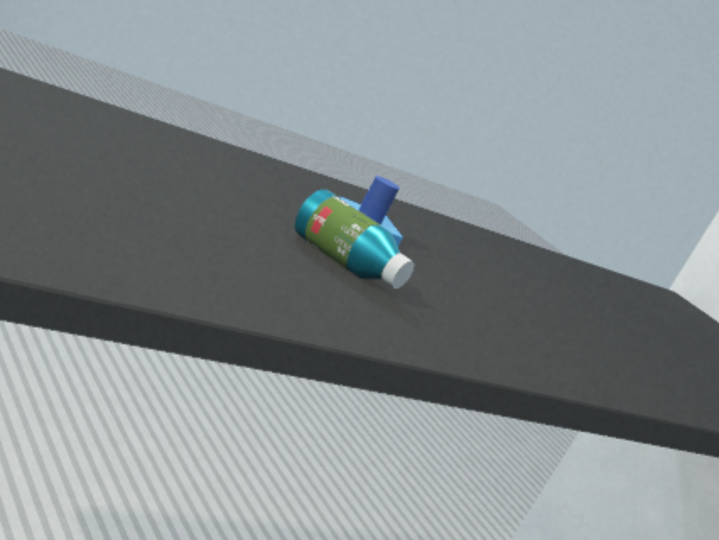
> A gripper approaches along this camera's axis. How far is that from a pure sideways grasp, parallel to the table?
15°
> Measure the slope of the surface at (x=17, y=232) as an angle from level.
0°
